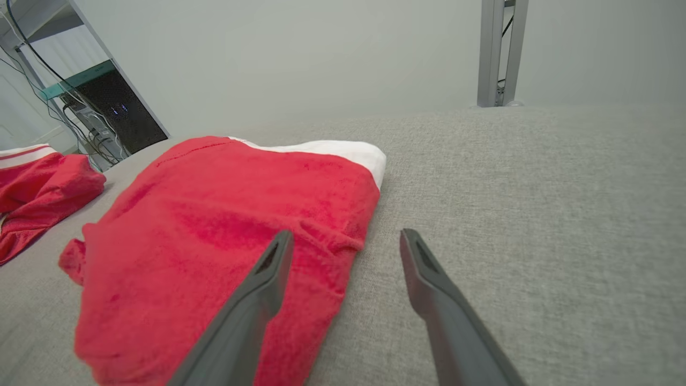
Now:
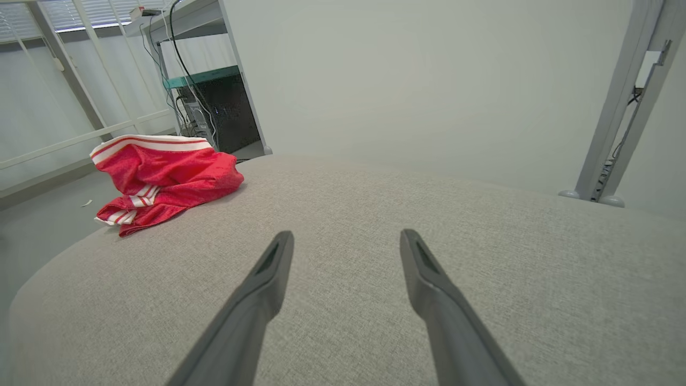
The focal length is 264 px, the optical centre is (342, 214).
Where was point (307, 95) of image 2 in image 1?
[191, 67]
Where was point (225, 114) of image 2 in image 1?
[126, 112]
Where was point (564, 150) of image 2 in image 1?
[457, 66]
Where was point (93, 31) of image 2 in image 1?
out of view
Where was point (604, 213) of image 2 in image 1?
[474, 115]
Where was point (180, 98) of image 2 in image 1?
[67, 107]
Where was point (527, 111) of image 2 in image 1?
[412, 31]
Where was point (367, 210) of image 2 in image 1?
hidden
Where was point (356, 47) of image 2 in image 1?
out of view
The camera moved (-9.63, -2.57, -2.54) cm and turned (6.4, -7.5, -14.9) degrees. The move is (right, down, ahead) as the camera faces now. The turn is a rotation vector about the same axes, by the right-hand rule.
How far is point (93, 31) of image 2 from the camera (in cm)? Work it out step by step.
Match in image 1: out of view, so can't triangulate
Estimated depth ≈ 159.3 cm
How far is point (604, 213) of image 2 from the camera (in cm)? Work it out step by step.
Match in image 1: (474, 115)
Lens distortion: too large to triangulate
Estimated depth ≈ 26.3 cm
